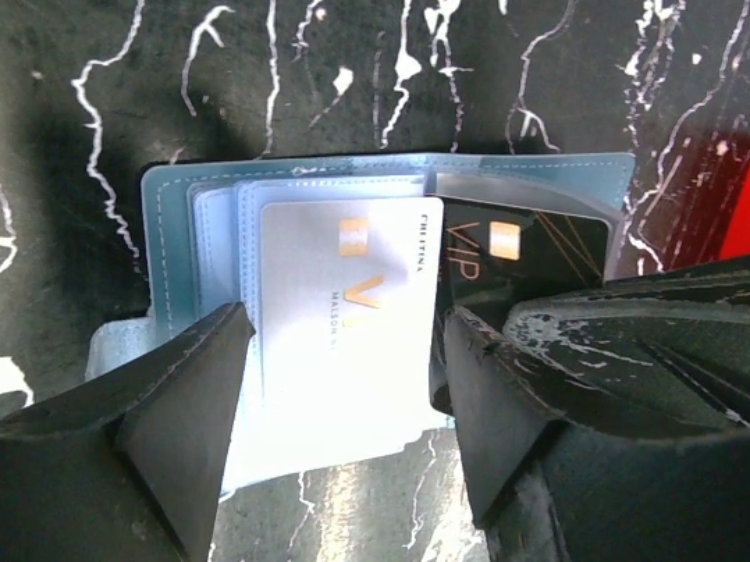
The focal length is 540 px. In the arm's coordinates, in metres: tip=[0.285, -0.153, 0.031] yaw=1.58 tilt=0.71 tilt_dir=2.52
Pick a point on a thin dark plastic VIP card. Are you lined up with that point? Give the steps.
Thin dark plastic VIP card: at (522, 258)
Going straight down, the gripper lands at: (322, 299)
Offset right in the picture: about 0.049 m
Offset up in the picture: about 0.015 m
Picture right, in the arm's axes = (cos(yaw), sin(yaw)) = (cos(1.58), sin(1.58)) = (-0.009, 1.000)
Picture up, in the arm's axes = (-sin(yaw), cos(yaw)) = (-1.000, -0.009)
Move = offset right * picture right + offset up * picture up = 0.049 * (-0.009, 1.000) + 0.015 * (-1.000, -0.009) = (-0.015, 0.049) m
Goal = tip + move = (0.285, -0.153) + (-0.015, 0.049) = (0.270, -0.104) m
Distance to move = sqrt((-0.015)^2 + 0.049^2) = 0.051 m
Lined up (within 0.02 m)? 0.051 >= 0.02, so no
